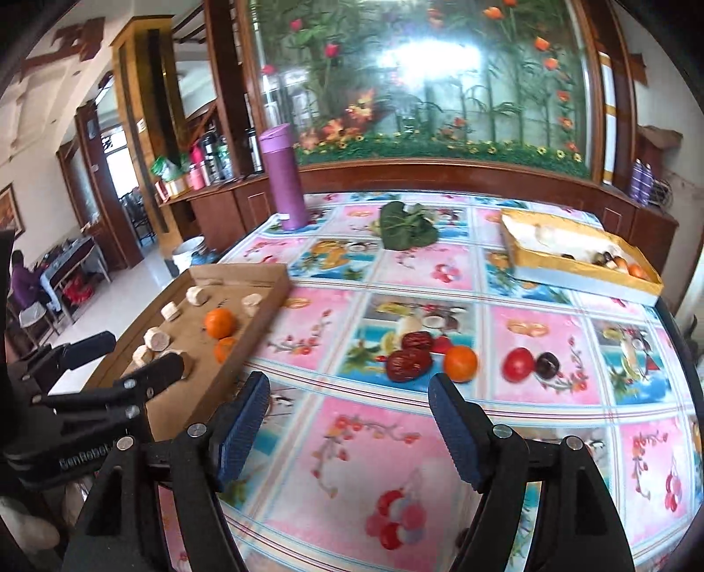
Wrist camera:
Locate the tablecloth and estimate the distance from the camera (inches).
=> x=396, y=484, 6.3 inches
